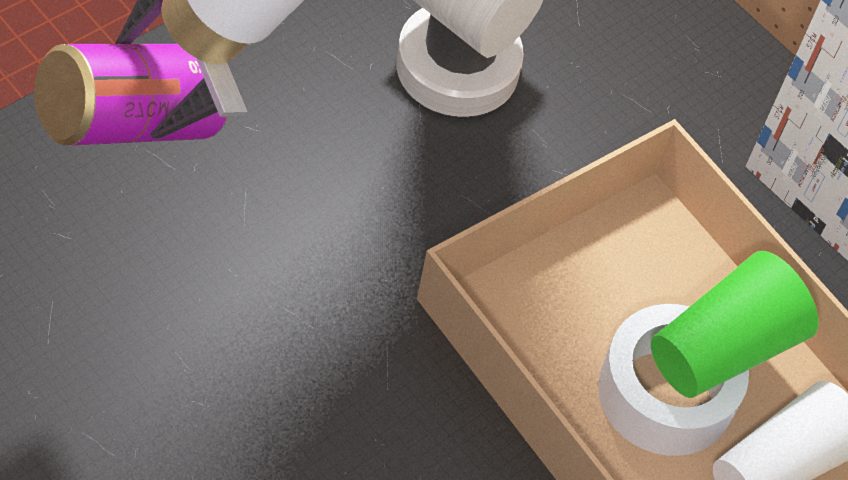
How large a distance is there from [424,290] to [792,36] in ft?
2.119

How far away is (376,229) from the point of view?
4.922 ft

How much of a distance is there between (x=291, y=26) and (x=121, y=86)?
19.14 inches

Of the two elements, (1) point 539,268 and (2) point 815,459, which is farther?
(1) point 539,268

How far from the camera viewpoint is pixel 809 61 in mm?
1439

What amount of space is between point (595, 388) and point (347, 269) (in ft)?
0.751

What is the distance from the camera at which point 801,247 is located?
1.539m

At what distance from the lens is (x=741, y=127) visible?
1.605m

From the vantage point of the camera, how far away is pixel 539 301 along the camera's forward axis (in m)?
1.475

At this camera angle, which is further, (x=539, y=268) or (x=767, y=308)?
(x=539, y=268)

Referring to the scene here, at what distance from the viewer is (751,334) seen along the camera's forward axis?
1351mm

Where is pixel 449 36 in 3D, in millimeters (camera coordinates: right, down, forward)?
(22, -176, 1523)

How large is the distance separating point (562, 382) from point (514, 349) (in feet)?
0.158

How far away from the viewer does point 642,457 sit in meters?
1.406

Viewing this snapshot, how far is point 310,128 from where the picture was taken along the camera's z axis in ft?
5.088

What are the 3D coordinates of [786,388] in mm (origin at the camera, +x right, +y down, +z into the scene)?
(299, 123, 1456)

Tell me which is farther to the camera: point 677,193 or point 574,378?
point 677,193
